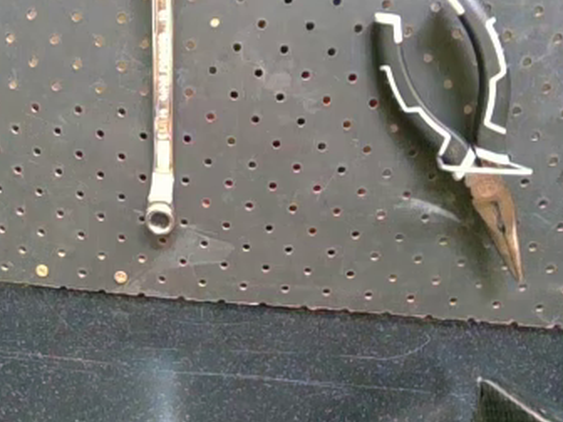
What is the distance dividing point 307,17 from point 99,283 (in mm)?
206

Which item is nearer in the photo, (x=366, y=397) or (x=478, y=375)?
(x=366, y=397)

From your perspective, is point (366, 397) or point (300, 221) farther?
point (300, 221)

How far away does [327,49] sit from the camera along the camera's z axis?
1.003ft

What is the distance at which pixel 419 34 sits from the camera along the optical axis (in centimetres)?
30.6

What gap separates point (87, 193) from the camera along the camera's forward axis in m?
0.32

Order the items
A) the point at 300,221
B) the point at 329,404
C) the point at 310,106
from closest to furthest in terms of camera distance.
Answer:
the point at 329,404 → the point at 310,106 → the point at 300,221

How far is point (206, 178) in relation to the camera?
0.32 m

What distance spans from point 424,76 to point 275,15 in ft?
0.29

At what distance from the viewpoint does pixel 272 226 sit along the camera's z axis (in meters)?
0.34

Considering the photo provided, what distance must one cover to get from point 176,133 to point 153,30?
5.9 centimetres

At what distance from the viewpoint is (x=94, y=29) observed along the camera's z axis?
0.965 feet

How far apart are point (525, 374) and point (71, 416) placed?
0.25 m

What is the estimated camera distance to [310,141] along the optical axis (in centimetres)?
32.1

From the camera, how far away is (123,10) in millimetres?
292

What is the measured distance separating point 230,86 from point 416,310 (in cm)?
18.2

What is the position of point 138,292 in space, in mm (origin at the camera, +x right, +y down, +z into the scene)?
(-94, 53, 345)

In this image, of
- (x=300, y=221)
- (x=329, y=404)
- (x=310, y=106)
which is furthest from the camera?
(x=300, y=221)

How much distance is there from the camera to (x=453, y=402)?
305mm

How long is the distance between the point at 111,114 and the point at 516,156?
0.765 feet

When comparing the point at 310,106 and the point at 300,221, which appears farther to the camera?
the point at 300,221

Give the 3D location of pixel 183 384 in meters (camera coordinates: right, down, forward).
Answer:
(-0.054, 0.094, 0.290)

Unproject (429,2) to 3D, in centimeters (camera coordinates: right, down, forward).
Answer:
(7.6, -11.0, 30.1)
